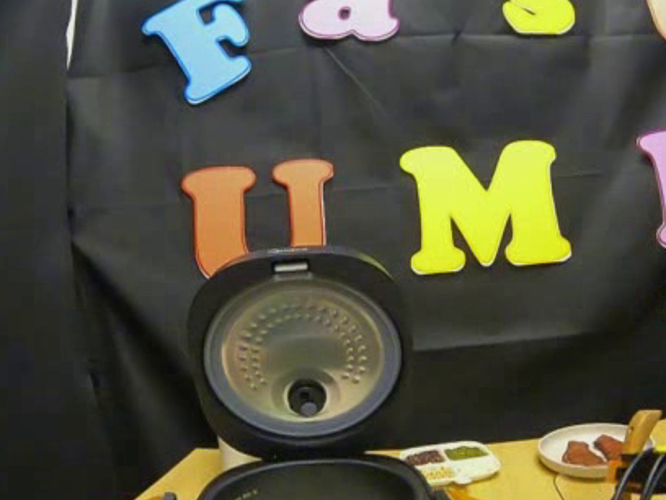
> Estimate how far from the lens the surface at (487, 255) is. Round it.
97 centimeters
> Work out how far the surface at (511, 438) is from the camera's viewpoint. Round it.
93 centimeters
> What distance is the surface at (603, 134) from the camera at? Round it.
96 centimeters
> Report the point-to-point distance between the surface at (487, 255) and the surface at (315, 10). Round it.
70 centimeters
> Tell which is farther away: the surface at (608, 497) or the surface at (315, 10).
the surface at (315, 10)
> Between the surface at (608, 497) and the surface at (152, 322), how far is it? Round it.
87 centimeters
